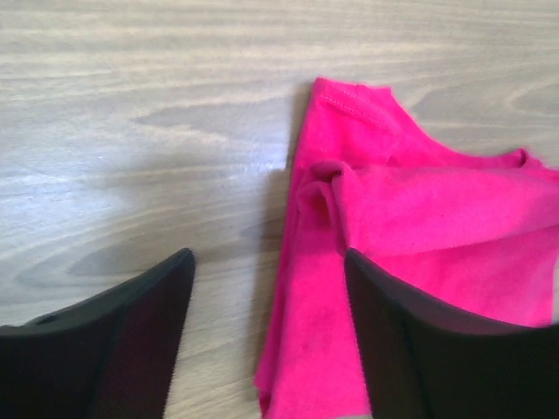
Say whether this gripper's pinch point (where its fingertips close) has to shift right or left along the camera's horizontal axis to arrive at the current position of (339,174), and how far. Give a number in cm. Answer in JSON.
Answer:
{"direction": "right", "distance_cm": 3.8}

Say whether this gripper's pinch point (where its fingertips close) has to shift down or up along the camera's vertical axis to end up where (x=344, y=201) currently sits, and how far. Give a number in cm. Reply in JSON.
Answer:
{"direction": "up", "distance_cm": 2.3}

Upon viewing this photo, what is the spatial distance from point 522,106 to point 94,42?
0.335 m

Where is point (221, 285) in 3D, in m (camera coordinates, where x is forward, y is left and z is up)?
(0.212, 0.038, -0.044)

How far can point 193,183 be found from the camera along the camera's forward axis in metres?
0.202

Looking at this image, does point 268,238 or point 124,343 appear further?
point 268,238

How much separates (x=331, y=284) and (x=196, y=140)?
4.88 inches

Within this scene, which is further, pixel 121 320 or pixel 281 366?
pixel 281 366

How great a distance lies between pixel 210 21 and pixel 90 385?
19.8 cm

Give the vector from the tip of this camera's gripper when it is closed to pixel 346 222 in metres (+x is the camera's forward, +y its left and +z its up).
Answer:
(0.031, -0.040, 0.012)

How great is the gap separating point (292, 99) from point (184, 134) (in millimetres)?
73

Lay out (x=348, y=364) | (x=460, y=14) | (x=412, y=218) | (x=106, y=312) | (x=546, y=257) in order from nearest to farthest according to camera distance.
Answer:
(x=106, y=312), (x=412, y=218), (x=348, y=364), (x=460, y=14), (x=546, y=257)

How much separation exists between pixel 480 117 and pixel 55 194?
0.311 meters

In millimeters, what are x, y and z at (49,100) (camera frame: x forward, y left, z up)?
(173, 119, 58)

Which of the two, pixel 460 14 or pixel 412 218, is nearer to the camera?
pixel 412 218

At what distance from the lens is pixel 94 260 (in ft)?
0.609

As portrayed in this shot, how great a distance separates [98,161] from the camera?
18.3 centimetres

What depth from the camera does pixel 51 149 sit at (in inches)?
6.90

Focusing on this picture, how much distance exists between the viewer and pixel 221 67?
20.3cm

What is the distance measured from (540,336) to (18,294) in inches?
8.47

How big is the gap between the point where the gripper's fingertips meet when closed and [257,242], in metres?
0.069

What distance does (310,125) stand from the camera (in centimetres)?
21.9

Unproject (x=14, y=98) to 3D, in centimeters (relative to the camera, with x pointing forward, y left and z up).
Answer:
(16.8, 13.3, 5.8)

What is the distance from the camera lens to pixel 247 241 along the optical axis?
0.216 meters

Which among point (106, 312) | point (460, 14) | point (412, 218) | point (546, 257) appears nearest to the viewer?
point (106, 312)

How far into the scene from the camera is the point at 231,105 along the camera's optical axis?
0.207 metres

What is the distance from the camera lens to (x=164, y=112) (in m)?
0.194
